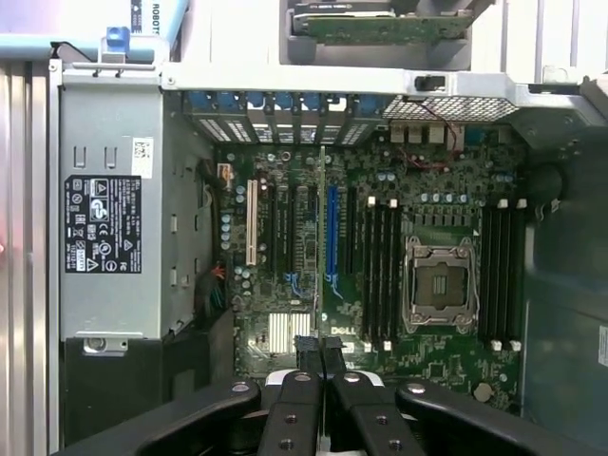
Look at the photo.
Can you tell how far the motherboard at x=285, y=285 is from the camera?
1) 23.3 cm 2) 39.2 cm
2
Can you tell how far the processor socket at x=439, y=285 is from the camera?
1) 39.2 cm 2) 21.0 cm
1
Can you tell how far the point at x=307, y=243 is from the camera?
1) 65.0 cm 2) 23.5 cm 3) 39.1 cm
3
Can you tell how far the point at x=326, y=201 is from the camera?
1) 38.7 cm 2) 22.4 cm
1
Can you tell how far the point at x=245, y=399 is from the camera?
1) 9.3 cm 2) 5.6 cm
1
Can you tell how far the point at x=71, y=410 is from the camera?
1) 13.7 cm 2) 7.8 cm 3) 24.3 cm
3
